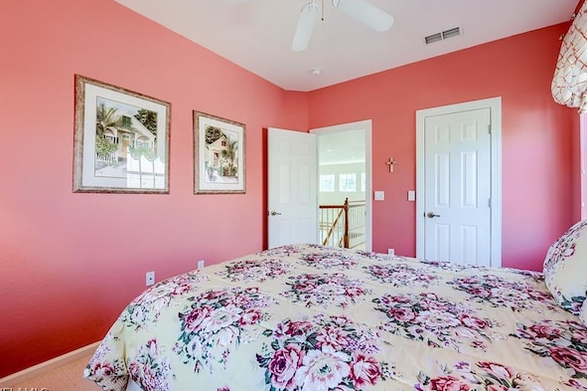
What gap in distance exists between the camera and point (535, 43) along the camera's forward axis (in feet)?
7.98

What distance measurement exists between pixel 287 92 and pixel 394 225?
7.72ft

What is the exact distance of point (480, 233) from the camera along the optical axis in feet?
8.93

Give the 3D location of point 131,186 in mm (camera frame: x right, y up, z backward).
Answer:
(-1315, 73, -2258)

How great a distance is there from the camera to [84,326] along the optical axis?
80.2 inches

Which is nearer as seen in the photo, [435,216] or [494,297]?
[494,297]

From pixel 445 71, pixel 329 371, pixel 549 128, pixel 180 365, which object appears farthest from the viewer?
pixel 445 71

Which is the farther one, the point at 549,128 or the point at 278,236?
the point at 278,236

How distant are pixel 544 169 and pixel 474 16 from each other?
1474mm

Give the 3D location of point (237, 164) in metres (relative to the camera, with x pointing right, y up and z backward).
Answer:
(-0.64, 0.36, -3.20)

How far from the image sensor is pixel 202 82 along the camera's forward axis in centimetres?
281

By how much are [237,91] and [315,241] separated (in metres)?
2.16

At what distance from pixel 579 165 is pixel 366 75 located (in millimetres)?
2250

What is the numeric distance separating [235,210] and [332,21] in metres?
2.12

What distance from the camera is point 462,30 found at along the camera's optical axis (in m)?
2.46

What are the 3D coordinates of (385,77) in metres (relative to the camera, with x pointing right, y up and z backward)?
(1.12, 1.43, -3.29)

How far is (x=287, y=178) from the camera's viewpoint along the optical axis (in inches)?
143

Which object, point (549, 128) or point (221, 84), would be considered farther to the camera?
point (221, 84)

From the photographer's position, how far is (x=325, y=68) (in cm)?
324

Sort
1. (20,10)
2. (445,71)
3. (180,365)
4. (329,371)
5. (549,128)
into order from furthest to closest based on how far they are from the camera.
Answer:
(445,71) > (549,128) > (20,10) > (180,365) > (329,371)

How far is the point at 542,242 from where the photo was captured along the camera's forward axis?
244 cm

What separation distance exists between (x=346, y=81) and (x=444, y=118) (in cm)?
134

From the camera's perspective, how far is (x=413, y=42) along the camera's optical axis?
8.73 feet
